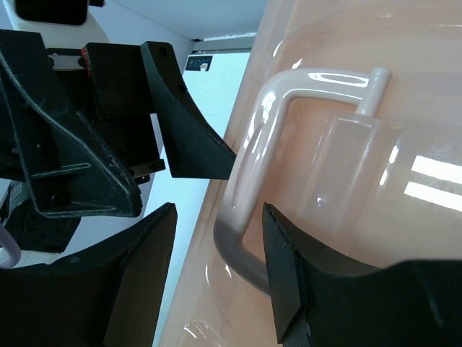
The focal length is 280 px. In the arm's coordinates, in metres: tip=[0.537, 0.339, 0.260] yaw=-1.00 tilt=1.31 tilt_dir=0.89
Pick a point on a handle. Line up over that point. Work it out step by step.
Handle: at (249, 181)
Going straight down, the gripper lands at: (219, 209)
Offset right in the image ≈ 0.016 m
Offset up in the image ≈ 0.014 m
Image right, in the arm's axes = (cos(yaw), sin(yaw)) = (cos(-1.00), sin(-1.00)) = (0.540, -0.841)
Image up, in the arm's axes = (-sin(yaw), cos(yaw)) = (0.841, 0.540)
Move = offset right * image right + offset up * image up = 0.016 * (0.540, -0.841) + 0.014 * (0.841, 0.540) = (0.020, -0.006) m
Goal = tip + move = (0.537, 0.339) + (0.020, -0.006) = (0.557, 0.333) m
Distance to move = sqrt(0.020^2 + (-0.006)^2) = 0.021 m
Lined up before moving (within 0.02 m)? 0.021 >= 0.02, so no
